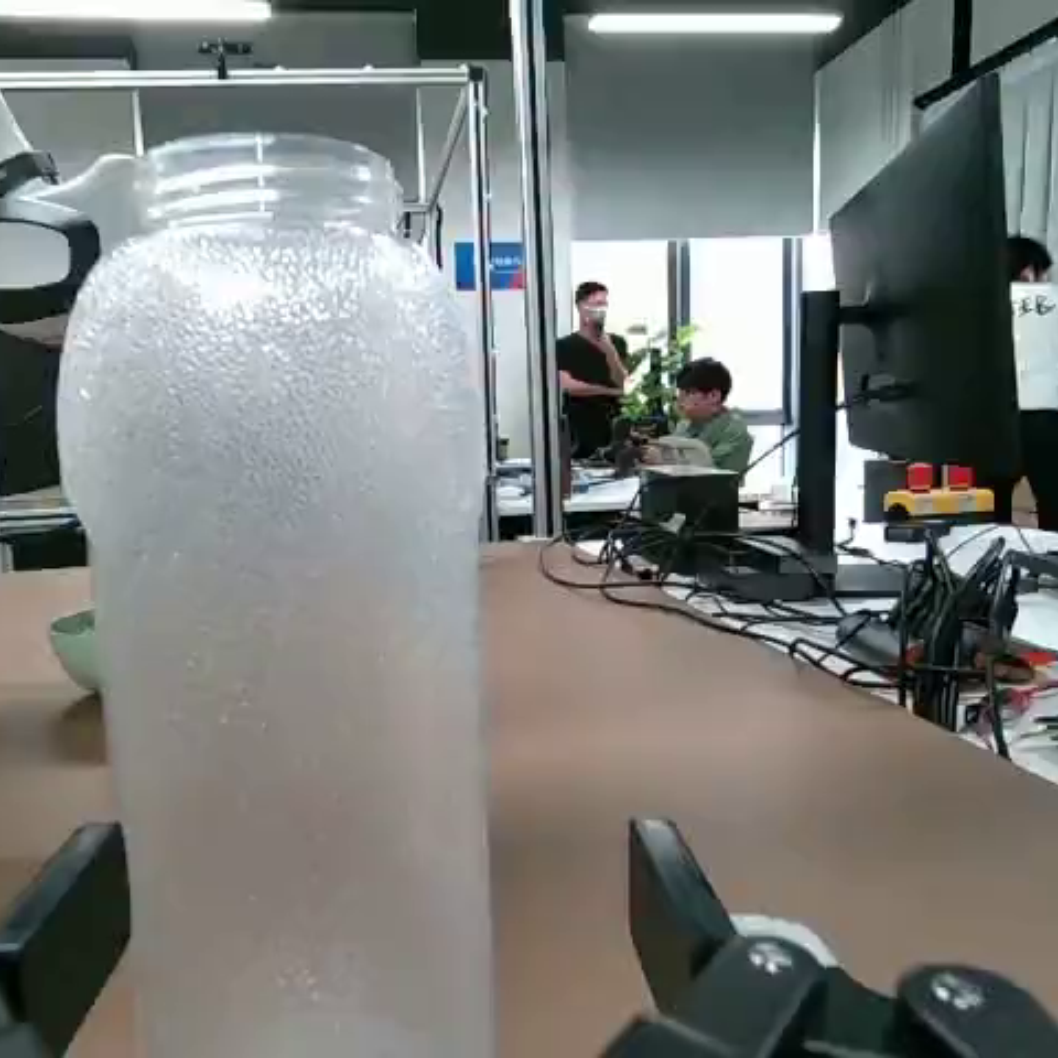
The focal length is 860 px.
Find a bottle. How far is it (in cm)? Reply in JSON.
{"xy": [270, 413], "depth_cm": 15.0}
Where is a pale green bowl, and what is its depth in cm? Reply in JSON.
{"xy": [73, 662], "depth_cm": 59.8}
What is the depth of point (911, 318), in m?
0.83
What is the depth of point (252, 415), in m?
0.15
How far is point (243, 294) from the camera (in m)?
0.15
